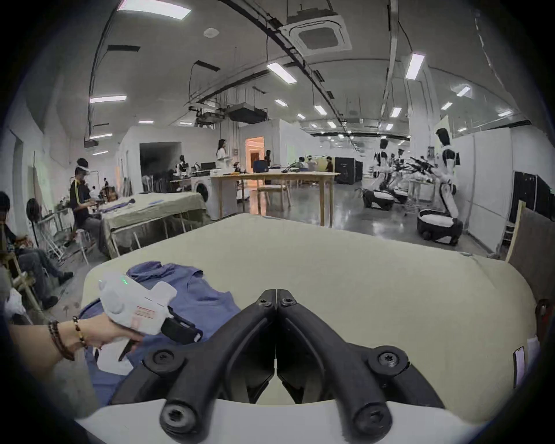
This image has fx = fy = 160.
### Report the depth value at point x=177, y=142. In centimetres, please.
561.5

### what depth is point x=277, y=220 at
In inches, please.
42.3

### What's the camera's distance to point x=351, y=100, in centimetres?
650.4

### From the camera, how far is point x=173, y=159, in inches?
222.1

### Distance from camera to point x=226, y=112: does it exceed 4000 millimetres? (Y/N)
Y

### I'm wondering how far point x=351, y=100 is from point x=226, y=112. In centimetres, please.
637.0

